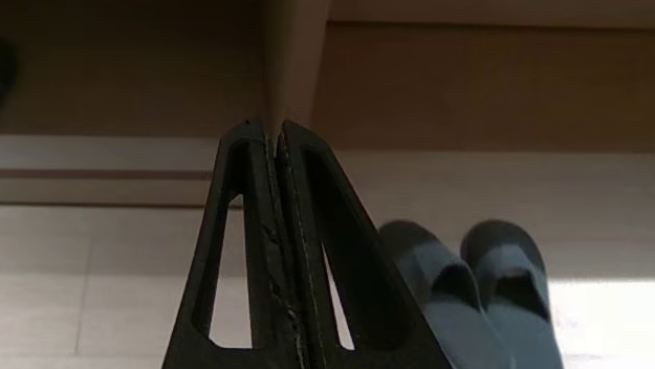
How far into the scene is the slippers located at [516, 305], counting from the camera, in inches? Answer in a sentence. In camera coordinates, the slippers located at [516, 305] has a depth of 37.0 inches.
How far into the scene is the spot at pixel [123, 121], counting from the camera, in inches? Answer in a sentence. In camera coordinates, the spot at pixel [123, 121] has a depth of 39.2 inches.
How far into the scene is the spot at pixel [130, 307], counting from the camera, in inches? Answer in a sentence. In camera coordinates, the spot at pixel [130, 307] has a depth of 33.7 inches.
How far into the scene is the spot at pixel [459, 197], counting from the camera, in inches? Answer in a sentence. In camera coordinates, the spot at pixel [459, 197] has a depth of 43.1 inches.
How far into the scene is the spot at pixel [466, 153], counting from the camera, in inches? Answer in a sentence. In camera coordinates, the spot at pixel [466, 153] has a depth of 46.0 inches.
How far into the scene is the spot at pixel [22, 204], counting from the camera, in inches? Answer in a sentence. In camera coordinates, the spot at pixel [22, 204] has a depth of 37.1 inches.
